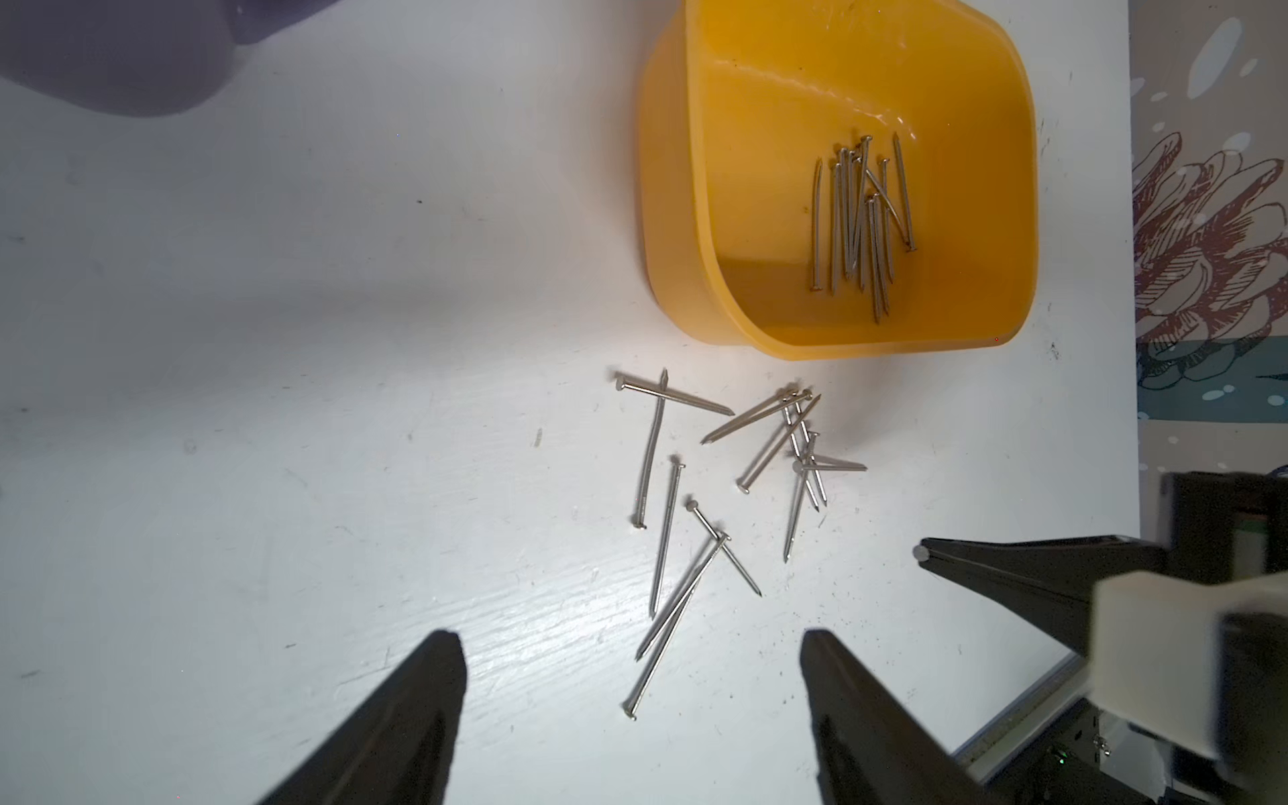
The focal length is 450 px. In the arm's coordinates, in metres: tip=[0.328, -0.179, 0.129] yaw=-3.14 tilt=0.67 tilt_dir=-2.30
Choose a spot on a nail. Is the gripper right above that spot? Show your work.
Nail: at (624, 384)
Going straight down, the gripper lands at: (512, 521)
Gap right in the picture ≈ 0.049 m
Gap up in the picture ≈ 0.057 m
Picture right, in the arm's axes = (cos(yaw), sin(yaw)) = (cos(-3.14), sin(-3.14)) = (-1.000, -0.002)
Picture up, in the arm's axes = (-sin(yaw), cos(yaw)) = (0.002, -1.000)
Move = gap right * picture right + gap up * picture up = 0.049 * (-1.000, -0.002) + 0.057 * (0.002, -1.000) = (-0.049, -0.057) m
New position = tip + move = (0.328, -0.179) + (-0.049, -0.057) = (0.279, -0.236) m
Length of the move = sqrt((-0.049)^2 + (-0.057)^2) = 0.075 m
Lined up (within 0.02 m)? 0.075 >= 0.02, so no
